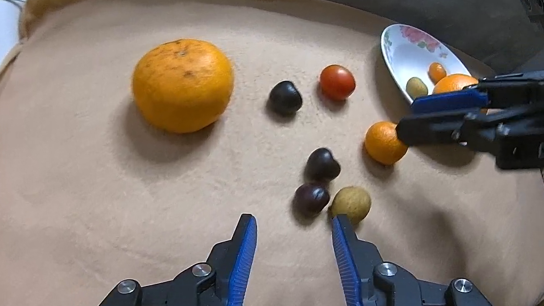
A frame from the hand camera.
Turn the image a quarter turn counterclockwise. Which of the yellowish fruit located at (351,203) or the red tomato located at (337,82) would then be further left?
[A] the red tomato [B] the yellowish fruit

[A]

If a gripper can open just wide enough to grasp the large mandarin located at (183,85), can it open wide enough to grasp the red tomato located at (337,82)?
[A] no [B] yes

[B]

Rotating the picture 90 degrees counterclockwise, which would sit farther right, the red tomato located at (337,82) or the yellowish fruit located at (351,203)?
[A] the yellowish fruit [B] the red tomato

[A]

If only a small patch of counter is free, is the red tomato located at (337,82) the better one to put there rather than the large mandarin located at (183,85)?
[A] yes [B] no

[A]

For someone facing the camera, would it be right to tell them the yellowish fruit located at (351,203) is on their right compared to the large mandarin located at (183,85)?
[A] no [B] yes

[A]

If someone wrongly assumed the large mandarin located at (183,85) and the red tomato located at (337,82) were equally far from the camera, would they underestimate or overestimate how big the red tomato located at (337,82) is compared with the large mandarin located at (183,85)?
[A] overestimate [B] underestimate

[B]

